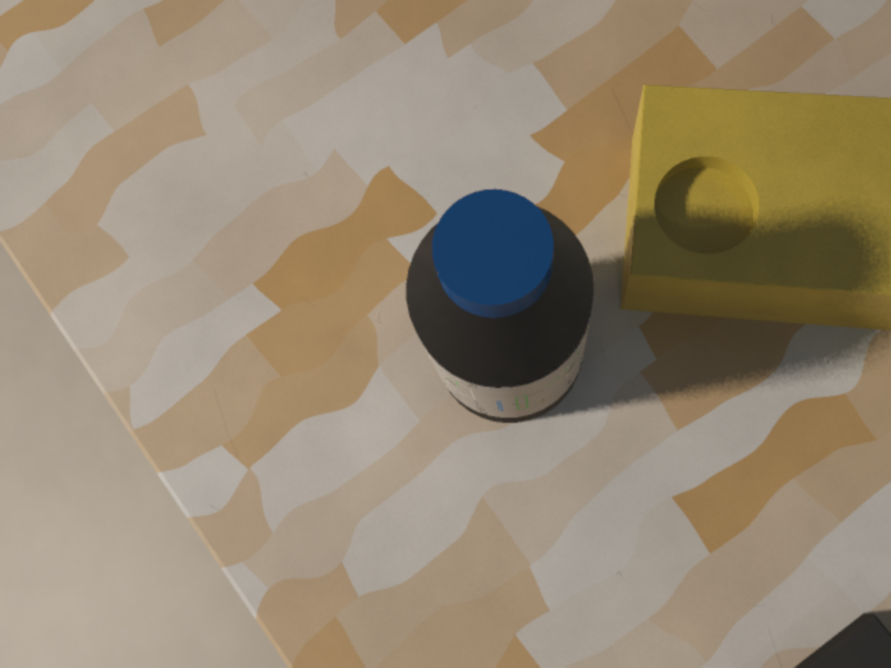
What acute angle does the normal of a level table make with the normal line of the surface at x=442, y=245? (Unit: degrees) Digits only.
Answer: 0
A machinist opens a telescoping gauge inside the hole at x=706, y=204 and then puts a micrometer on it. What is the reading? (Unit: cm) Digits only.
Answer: 3
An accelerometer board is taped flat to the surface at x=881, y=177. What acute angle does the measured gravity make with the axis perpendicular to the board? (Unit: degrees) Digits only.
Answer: 0
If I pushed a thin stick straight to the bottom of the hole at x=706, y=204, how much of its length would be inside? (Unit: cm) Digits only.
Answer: 1
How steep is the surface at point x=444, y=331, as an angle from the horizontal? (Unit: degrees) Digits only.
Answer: 62
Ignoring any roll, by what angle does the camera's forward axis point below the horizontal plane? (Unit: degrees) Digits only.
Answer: 76
